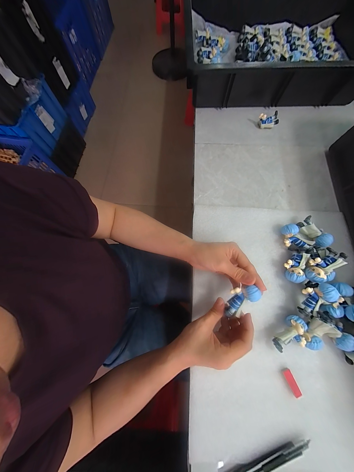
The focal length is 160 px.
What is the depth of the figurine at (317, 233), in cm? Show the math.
Edge pixels: (301, 222), (328, 246)
True size ≈ 7.0 cm
Size in the image = √((328 − 301)² + (246 − 222)²) = 36 px
Distance = focal length × true size ÷ size in the image = 160 × 7.0 ÷ 36 = 31.1 cm
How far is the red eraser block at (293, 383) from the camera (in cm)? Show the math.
Edge pixels: (284, 368), (299, 398)
True size ≈ 5.3 cm
Size in the image = √((299 − 284)² + (398 − 368)²) = 34 px
Distance = focal length × true size ÷ size in the image = 160 × 5.3 ÷ 34 = 24.9 cm
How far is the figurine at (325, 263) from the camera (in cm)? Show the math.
Edge pixels: (307, 263), (347, 263)
True size ≈ 7.0 cm
Size in the image = 347 − 307 = 40 px
Distance = focal length × true size ÷ size in the image = 160 × 7.0 ÷ 40 = 28.0 cm
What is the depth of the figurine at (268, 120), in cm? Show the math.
Edge pixels: (257, 122), (278, 122)
True size ≈ 5.1 cm
Size in the image = 278 − 257 = 21 px
Distance = focal length × true size ÷ size in the image = 160 × 5.1 ÷ 21 = 38.9 cm
